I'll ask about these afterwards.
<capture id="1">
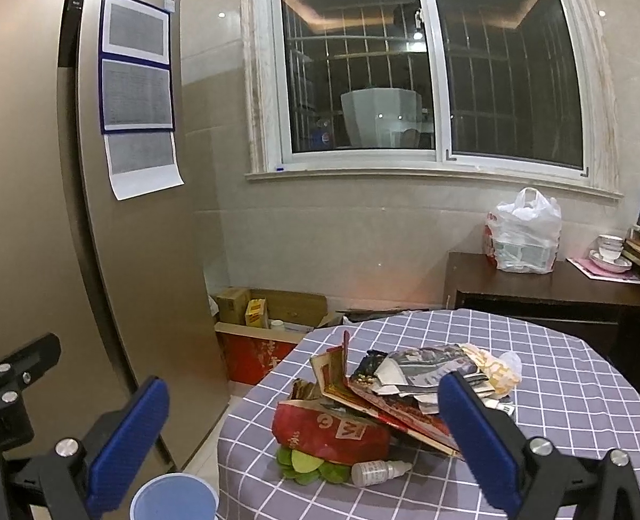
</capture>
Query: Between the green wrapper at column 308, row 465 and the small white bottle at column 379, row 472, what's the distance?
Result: Measured point to point, the green wrapper at column 308, row 465 and the small white bottle at column 379, row 472 are 0.068 meters apart.
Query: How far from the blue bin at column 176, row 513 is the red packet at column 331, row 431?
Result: Straight-line distance, the red packet at column 331, row 431 to the blue bin at column 176, row 513: 0.821 meters.
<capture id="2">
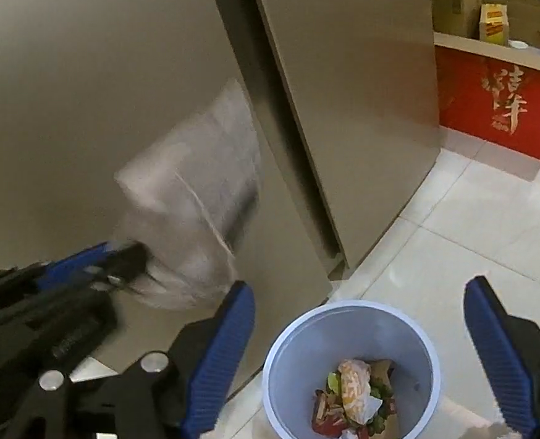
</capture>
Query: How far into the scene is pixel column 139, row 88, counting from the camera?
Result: Pixel column 139, row 88 sits 0.376 meters from the camera.
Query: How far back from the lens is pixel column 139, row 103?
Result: The distance from the camera to pixel column 139, row 103 is 0.384 meters.
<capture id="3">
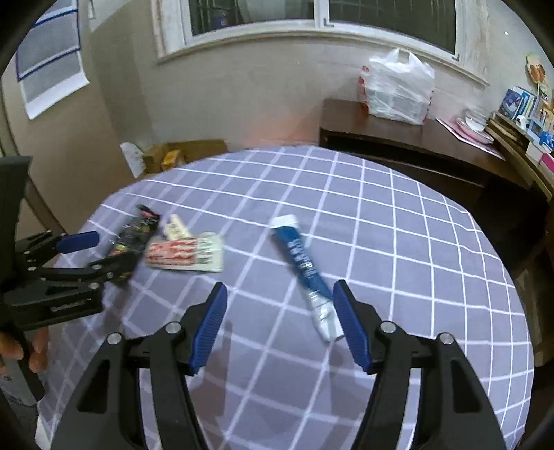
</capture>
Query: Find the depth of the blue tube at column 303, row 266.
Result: From the viewpoint of this photo, the blue tube at column 303, row 266 is 0.146 meters away.
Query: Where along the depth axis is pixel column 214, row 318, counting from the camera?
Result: From the lens, pixel column 214, row 318 is about 0.090 meters away.
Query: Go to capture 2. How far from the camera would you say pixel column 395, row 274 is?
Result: The photo places pixel column 395, row 274 at a depth of 0.834 meters.
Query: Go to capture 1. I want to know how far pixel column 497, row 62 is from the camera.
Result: The camera is separated from pixel column 497, row 62 by 1.029 meters.
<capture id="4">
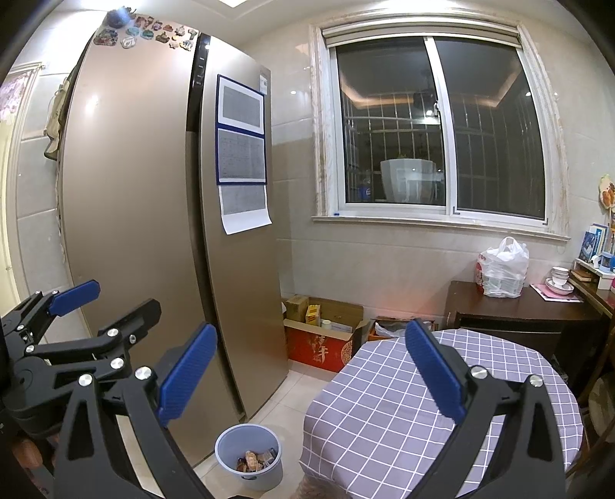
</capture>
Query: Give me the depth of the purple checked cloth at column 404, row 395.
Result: The purple checked cloth at column 404, row 395 sits 0.371 meters from the camera.
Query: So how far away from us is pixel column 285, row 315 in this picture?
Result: Pixel column 285, row 315 is at a depth of 1.456 meters.
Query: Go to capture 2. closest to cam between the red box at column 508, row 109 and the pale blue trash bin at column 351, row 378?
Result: Looking at the red box at column 508, row 109 and the pale blue trash bin at column 351, row 378, what sits nearer the lens is the pale blue trash bin.
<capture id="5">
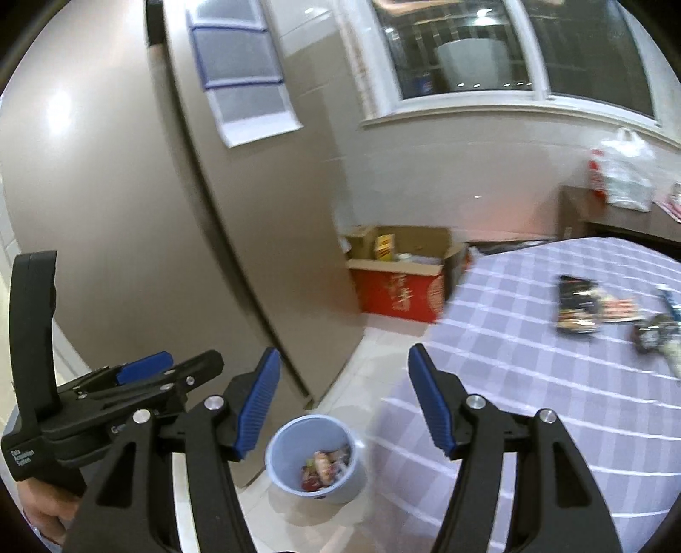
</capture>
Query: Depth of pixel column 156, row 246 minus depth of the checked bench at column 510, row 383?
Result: Seen from the camera, pixel column 156, row 246 lies further off than the checked bench at column 510, row 383 by about 0.275 meters.
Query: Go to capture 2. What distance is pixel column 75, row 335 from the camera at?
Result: From the lens, pixel column 75, row 335 is about 0.102 meters away.
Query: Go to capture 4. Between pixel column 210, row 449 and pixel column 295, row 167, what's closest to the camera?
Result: Of pixel column 210, row 449 and pixel column 295, row 167, the lower depth value goes to pixel column 210, row 449.
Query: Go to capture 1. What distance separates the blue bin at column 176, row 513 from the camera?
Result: The distance between the lens and the blue bin at column 176, row 513 is 0.681 meters.
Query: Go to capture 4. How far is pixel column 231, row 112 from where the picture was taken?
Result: The camera sees pixel column 231, row 112 at a depth of 0.759 meters.
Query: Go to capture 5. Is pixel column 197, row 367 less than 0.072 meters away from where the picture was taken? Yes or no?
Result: no
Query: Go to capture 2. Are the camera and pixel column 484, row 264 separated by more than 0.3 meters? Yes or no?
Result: yes
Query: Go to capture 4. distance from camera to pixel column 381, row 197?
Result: From the lens, pixel column 381, row 197 is about 1.393 meters away.
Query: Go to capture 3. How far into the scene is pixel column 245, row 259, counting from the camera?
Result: The distance between the lens and pixel column 245, row 259 is 0.168 meters.
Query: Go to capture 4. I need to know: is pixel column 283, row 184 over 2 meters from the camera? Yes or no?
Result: no
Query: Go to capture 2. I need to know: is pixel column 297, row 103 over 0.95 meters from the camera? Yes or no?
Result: no
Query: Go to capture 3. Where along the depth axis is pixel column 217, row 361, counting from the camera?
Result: The camera is separated from pixel column 217, row 361 by 0.114 meters.
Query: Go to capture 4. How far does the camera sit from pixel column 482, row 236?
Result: The photo places pixel column 482, row 236 at a depth of 1.001 meters.
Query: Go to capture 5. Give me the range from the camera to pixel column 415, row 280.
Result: The distance between the lens and pixel column 415, row 280 is 1.097 meters.
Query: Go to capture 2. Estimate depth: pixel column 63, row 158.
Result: The photo places pixel column 63, row 158 at a depth of 0.354 meters.
